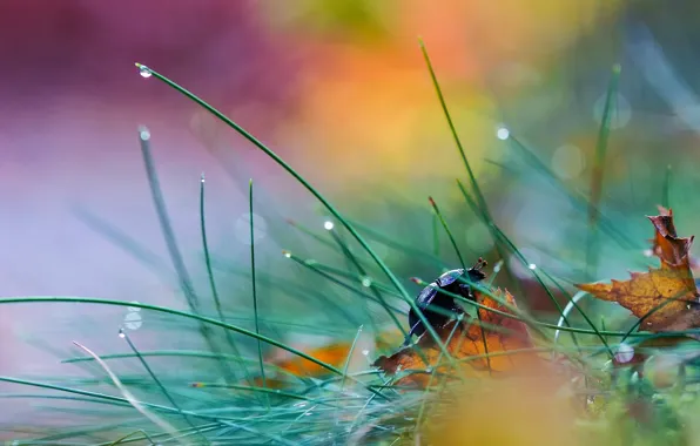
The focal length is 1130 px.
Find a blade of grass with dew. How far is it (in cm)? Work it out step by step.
Location: (311, 190)
Opposite edges: (135, 63), (450, 357)
Size in the image = sqrt((450 - 135)^2 + (357 - 63)^2) = 431 px
Physical size: about 6.7 cm
Depth = focal length * physical size / size in the image = 1130 * 6.7 / 431 = 17.6 cm
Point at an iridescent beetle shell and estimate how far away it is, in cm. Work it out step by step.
Location: (444, 299)
Opposite edges: (404, 344), (484, 261)
Size in the image = sqrt((484 - 404)^2 + (344 - 261)^2) = 115 px
Physical size: about 2.0 cm
Depth = focal length * physical size / size in the image = 1130 * 2.0 / 115 = 19.7 cm
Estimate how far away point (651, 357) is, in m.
0.171
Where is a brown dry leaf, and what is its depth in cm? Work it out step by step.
Location: (468, 345)
Opposite edges: (376, 366), (526, 329)
Size in the image = sqrt((526 - 376)^2 + (366 - 329)^2) = 154 px
Physical size: about 2.6 cm
Depth = focal length * physical size / size in the image = 1130 * 2.6 / 154 = 19.1 cm
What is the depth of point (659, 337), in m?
0.182
